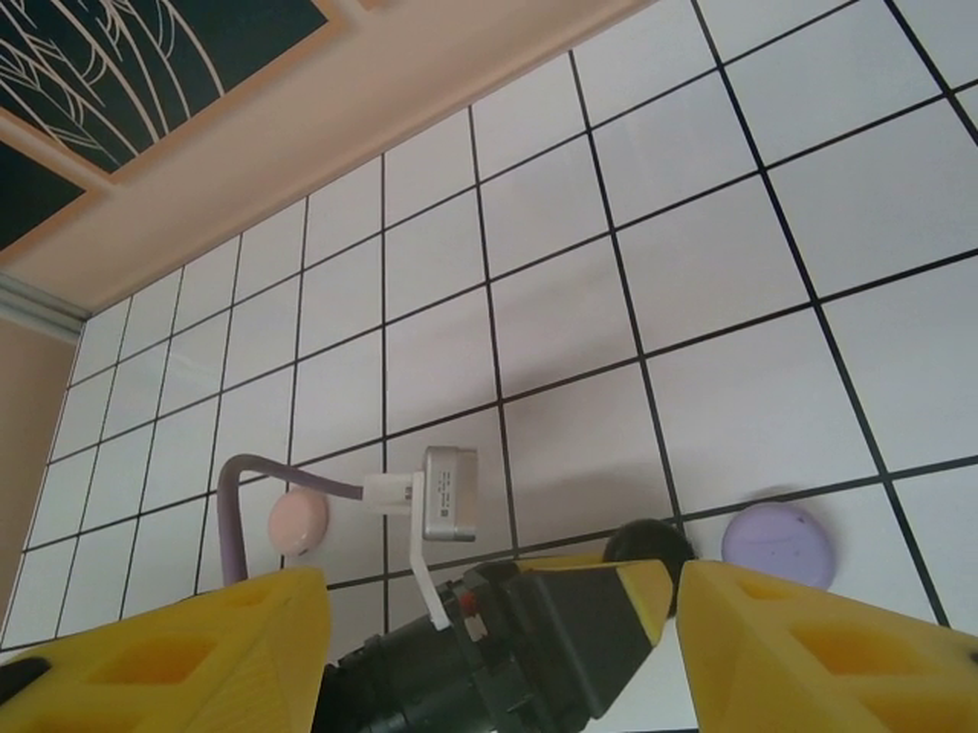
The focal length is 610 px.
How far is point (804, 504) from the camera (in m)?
0.297
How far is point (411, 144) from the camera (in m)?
0.571
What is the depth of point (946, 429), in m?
0.279
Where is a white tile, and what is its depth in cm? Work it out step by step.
Position in the image: (544, 206)
Edges: (486, 228), (596, 183)
Apparent size = sqrt((596 - 486)**2 + (228 - 183)**2) = 119 px
Physical size ~ 9.2 cm
Depth = focal length * physical size / apparent size = 610 * 9.2 / 119 = 47.2 cm
